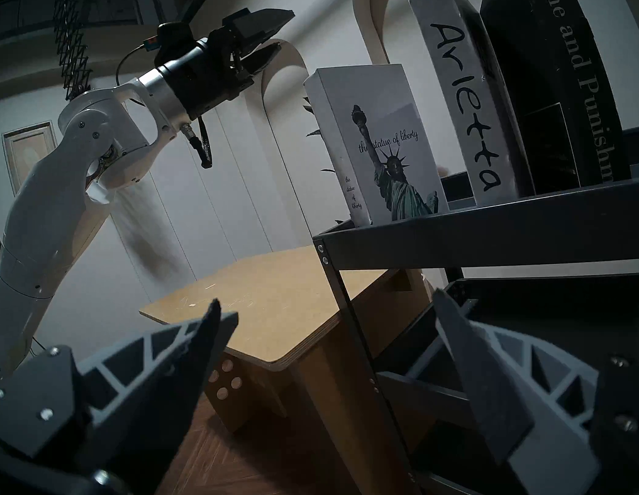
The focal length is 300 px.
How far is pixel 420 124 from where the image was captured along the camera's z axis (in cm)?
45.8

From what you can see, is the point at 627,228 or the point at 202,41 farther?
the point at 202,41

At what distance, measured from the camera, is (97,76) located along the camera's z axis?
2.08 metres

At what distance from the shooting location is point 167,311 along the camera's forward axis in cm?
106.0

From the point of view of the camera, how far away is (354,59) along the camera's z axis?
1.68 metres

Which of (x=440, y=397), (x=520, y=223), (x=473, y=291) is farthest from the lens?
(x=473, y=291)

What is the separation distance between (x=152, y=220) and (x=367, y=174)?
7.817 feet

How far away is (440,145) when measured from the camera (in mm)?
1723

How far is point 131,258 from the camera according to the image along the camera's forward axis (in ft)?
7.19

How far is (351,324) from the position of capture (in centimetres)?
48.4

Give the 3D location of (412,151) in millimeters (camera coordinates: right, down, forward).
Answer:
(144, -149, 445)

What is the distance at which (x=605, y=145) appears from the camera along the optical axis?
18.2cm

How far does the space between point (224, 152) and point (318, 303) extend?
2.60m

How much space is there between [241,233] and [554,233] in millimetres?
2774

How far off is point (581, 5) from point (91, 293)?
323.3 centimetres

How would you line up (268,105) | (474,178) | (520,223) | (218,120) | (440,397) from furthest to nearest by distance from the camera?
(218,120) > (268,105) > (440,397) > (474,178) > (520,223)

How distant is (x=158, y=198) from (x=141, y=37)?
150.5cm

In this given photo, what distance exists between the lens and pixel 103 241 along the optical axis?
6.825 ft

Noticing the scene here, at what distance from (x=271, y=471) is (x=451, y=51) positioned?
1.51 metres

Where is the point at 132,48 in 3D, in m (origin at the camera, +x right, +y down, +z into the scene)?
(-1.656, -1.729, 2.260)

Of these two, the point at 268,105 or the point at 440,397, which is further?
the point at 268,105

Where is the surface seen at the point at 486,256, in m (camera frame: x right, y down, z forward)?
(0.161, 0.010, 0.272)

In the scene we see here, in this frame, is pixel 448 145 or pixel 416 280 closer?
pixel 416 280
